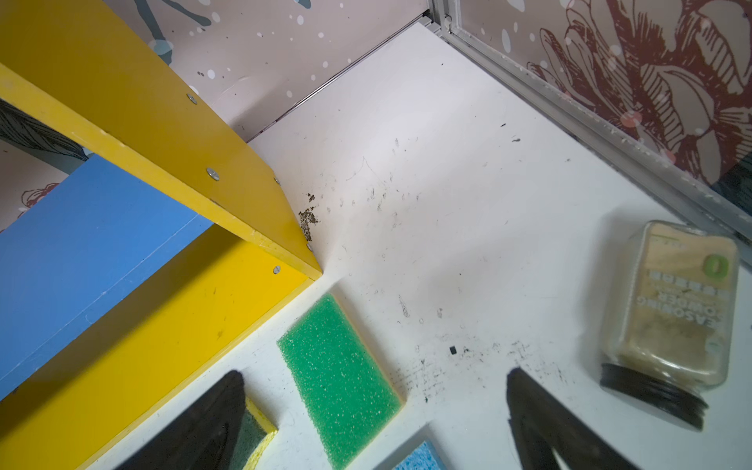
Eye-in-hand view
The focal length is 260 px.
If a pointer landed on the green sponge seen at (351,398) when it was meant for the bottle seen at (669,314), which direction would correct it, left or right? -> right
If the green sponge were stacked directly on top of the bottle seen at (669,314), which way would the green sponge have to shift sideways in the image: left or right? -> right
